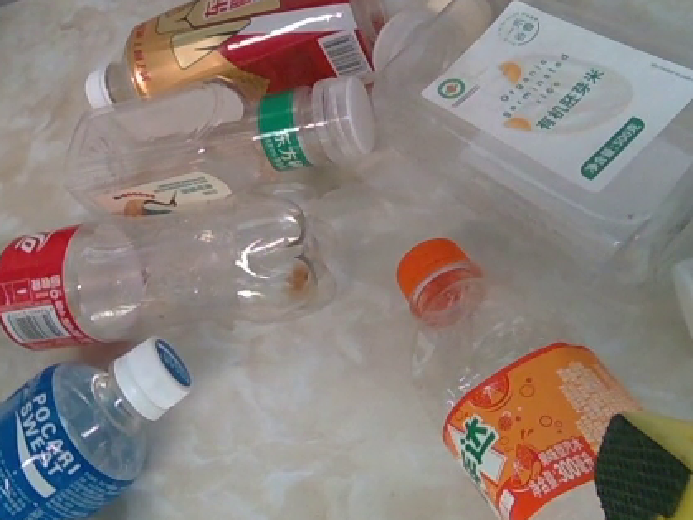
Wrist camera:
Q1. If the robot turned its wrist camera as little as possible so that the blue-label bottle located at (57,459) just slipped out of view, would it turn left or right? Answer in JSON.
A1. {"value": "right"}

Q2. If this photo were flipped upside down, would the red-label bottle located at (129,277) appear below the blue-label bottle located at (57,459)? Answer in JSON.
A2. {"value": "yes"}

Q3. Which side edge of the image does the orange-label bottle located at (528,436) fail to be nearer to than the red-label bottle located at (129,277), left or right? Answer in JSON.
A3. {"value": "left"}

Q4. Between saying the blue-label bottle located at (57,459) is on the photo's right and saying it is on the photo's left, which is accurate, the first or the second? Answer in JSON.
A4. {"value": "the second"}

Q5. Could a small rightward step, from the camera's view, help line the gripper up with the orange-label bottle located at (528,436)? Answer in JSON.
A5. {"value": "yes"}

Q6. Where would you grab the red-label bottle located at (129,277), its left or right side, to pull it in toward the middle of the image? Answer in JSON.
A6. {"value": "right"}

